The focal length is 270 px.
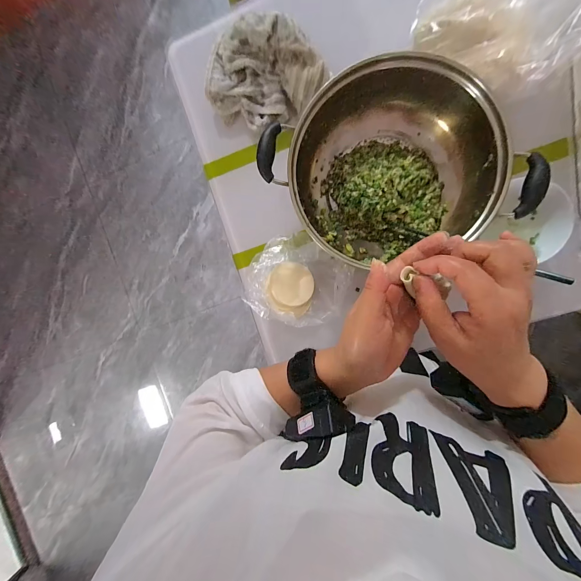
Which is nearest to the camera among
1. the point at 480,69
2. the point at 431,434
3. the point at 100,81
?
the point at 431,434

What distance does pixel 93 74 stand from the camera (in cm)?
134.8

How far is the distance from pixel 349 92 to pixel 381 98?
5.4 cm

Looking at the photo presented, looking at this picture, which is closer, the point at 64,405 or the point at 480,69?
the point at 480,69

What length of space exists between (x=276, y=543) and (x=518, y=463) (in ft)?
0.65

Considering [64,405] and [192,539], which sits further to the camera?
[64,405]

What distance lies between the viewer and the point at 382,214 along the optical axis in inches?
17.35

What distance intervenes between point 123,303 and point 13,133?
1142 millimetres

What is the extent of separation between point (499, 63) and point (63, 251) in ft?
5.89

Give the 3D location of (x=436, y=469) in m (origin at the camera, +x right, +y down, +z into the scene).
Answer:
(0.110, 0.135, 0.205)

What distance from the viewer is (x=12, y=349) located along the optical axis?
1.42 m

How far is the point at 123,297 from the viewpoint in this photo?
133.7 cm

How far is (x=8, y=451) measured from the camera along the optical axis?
1473 millimetres

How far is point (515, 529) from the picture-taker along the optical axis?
17.1 centimetres

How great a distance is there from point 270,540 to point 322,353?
0.15m

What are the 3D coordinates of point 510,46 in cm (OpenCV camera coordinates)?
(29.6, -32.8, 36.5)

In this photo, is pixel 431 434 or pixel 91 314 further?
pixel 91 314

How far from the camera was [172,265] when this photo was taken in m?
1.31

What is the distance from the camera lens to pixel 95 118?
136.4cm

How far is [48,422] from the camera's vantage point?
59.82 inches

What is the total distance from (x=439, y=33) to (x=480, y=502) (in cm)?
56.1

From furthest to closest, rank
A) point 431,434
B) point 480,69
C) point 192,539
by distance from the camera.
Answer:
point 480,69, point 431,434, point 192,539

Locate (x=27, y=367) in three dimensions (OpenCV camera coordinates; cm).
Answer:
(-143.4, 42.1, 148.0)
